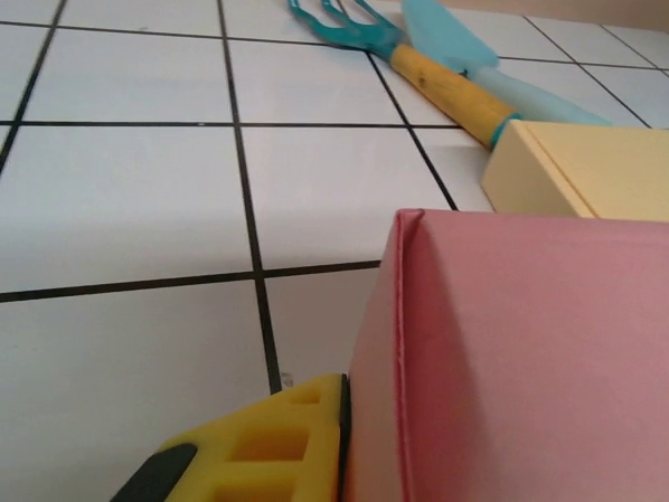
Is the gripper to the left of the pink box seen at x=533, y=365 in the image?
yes
